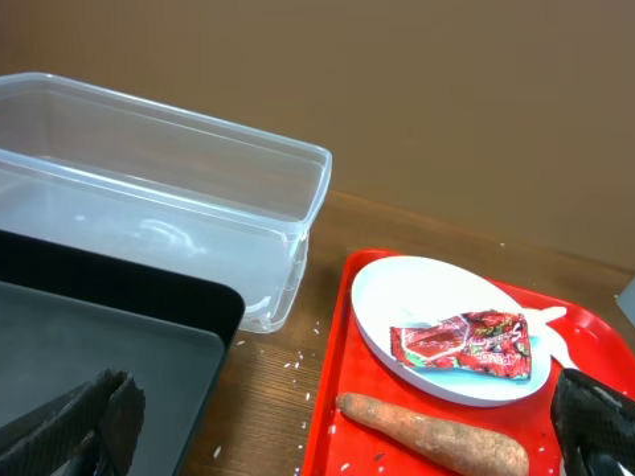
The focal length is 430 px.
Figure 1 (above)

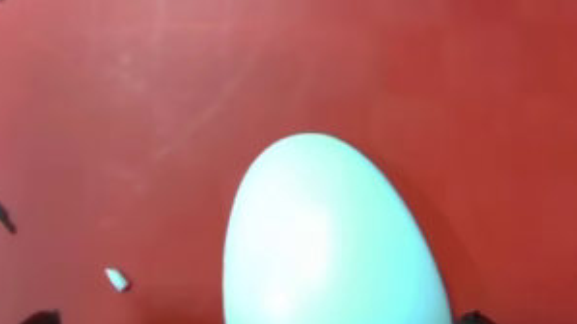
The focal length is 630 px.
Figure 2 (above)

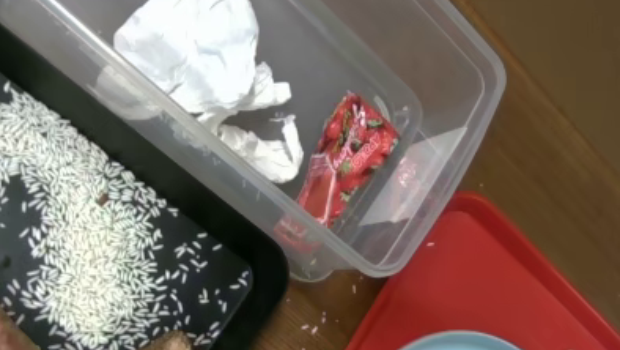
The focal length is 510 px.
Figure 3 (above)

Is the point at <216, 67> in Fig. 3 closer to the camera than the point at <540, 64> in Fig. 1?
Yep.

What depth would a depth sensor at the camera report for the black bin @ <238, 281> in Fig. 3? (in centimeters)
Around 33.8 cm.

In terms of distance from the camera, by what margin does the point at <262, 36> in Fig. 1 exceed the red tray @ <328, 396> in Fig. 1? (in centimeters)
Around 24.9 cm.

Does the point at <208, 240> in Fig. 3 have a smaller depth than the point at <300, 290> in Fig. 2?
Nope.

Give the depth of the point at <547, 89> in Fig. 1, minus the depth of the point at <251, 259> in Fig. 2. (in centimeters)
41.8 cm.

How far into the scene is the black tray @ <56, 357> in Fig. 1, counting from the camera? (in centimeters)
Around 28.8 cm.

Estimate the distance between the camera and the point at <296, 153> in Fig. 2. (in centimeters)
Around 10.4 cm.

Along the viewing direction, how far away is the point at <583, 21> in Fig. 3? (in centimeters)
Around 44.7 cm.

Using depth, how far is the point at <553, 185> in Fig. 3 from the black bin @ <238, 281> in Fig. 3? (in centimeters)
Around 32.9 cm.

